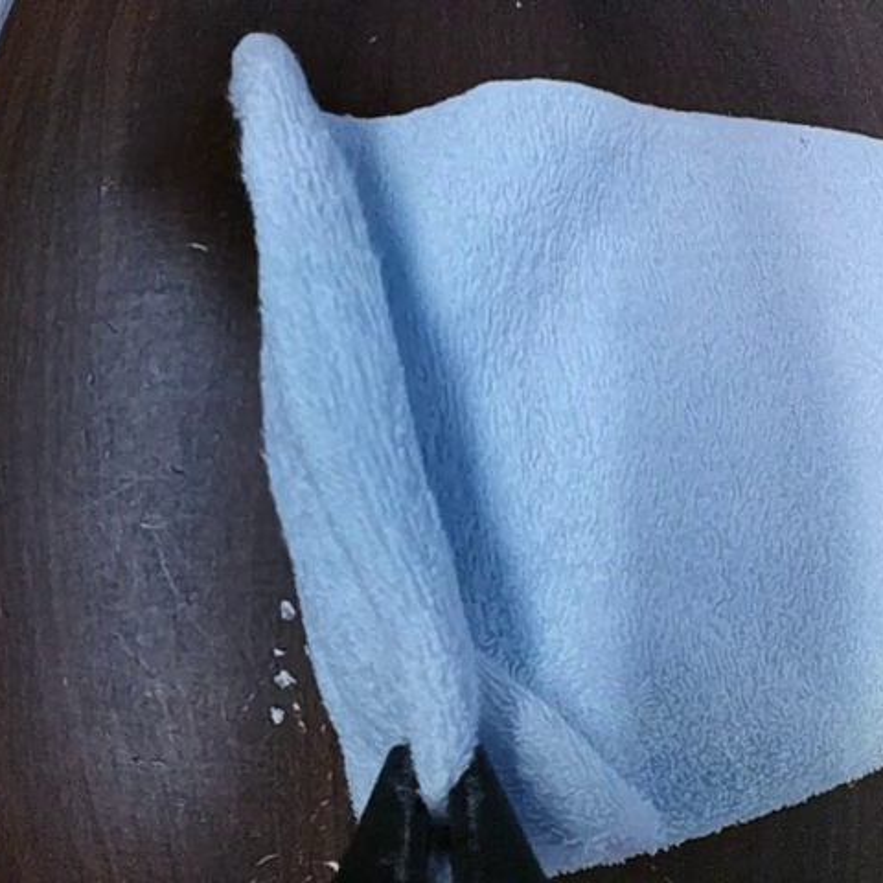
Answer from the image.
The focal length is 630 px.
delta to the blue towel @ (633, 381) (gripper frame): right: 1.6 inches; up: 1.9 inches; forward: 2.2 inches
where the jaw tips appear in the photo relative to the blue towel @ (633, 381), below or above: below
